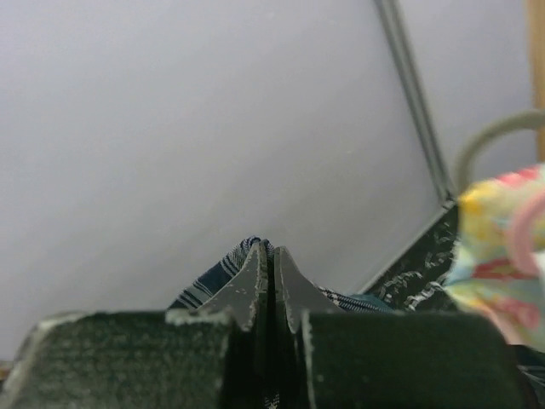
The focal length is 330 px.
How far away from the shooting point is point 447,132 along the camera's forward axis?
0.747 metres

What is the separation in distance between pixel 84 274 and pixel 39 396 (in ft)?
1.976

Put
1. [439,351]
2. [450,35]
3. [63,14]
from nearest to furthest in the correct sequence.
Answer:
[439,351], [63,14], [450,35]

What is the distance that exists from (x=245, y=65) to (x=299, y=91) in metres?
0.112

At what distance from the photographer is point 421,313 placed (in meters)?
0.034

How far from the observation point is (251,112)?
0.585m

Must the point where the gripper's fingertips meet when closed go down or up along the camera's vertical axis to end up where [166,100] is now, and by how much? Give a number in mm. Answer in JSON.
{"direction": "up", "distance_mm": 187}

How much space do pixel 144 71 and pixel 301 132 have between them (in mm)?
293

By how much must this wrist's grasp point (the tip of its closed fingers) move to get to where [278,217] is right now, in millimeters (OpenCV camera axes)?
(6, 0, 529)

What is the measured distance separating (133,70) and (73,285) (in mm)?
356

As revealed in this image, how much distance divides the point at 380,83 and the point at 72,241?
642 millimetres

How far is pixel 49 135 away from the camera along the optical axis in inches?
18.28

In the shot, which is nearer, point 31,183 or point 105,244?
point 31,183

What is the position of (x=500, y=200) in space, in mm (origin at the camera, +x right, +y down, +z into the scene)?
(154, -5, 226)

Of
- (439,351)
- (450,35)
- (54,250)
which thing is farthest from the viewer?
(450,35)

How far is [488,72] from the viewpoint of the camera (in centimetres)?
57.3

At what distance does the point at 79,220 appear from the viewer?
51.8 centimetres

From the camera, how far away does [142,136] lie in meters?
0.519

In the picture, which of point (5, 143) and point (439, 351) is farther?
point (5, 143)

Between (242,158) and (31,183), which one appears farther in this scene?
(242,158)

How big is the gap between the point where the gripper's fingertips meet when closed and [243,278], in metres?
0.049

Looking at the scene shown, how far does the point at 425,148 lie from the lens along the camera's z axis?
79.6cm

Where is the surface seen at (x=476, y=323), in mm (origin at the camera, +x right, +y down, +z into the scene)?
(20, 12, 34)

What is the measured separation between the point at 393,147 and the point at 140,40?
0.553 metres

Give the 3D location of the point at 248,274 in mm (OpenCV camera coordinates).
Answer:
(-9, 21, 105)

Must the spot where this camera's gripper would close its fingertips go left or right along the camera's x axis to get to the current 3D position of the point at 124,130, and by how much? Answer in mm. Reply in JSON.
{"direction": "left", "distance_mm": 228}

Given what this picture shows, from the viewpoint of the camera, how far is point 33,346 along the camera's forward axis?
0.106 feet
